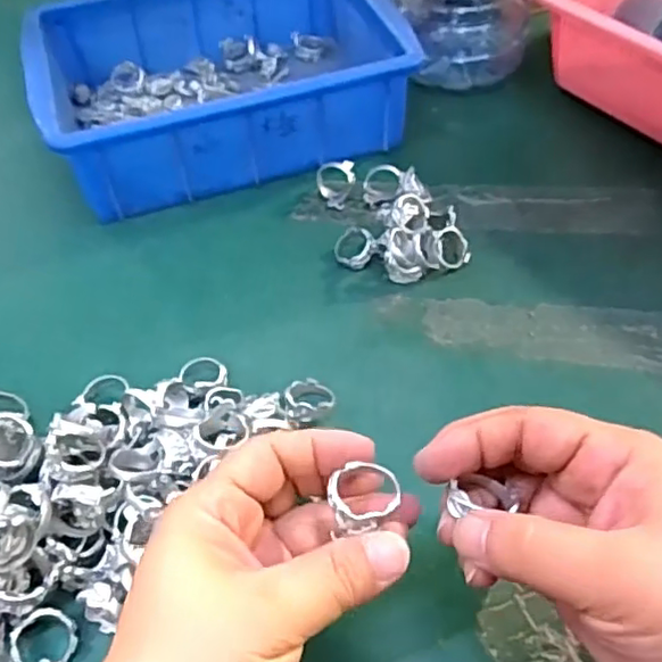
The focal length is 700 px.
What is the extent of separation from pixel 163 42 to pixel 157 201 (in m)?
0.163

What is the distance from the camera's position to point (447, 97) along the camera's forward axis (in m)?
0.527

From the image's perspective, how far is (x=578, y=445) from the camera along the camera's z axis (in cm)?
22.8

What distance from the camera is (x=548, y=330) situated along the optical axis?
388mm

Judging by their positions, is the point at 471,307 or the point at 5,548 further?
the point at 471,307

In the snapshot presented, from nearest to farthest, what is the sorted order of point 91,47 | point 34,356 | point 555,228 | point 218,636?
1. point 218,636
2. point 34,356
3. point 555,228
4. point 91,47

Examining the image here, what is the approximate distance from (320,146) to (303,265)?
9.3 cm

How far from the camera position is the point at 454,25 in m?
0.540

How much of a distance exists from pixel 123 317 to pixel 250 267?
83 mm

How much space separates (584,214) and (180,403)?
0.279 m

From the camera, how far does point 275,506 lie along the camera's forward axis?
26.1 cm

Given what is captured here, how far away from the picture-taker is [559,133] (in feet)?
1.667

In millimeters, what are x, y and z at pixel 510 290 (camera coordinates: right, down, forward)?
(105, -24, 407)

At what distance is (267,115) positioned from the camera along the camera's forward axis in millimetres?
441

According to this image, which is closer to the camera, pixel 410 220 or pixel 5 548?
pixel 5 548

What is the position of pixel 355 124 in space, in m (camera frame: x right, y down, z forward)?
(0.016, -0.138, 0.464)

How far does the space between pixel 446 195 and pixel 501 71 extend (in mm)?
146

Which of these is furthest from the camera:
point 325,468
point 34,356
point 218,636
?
point 34,356

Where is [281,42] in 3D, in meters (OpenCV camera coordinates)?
(-0.040, -0.236, 0.568)

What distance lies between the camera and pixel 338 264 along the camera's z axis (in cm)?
42.9

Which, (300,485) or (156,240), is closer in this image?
(300,485)

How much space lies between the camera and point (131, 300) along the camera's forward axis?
0.420 metres

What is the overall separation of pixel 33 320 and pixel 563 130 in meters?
0.386
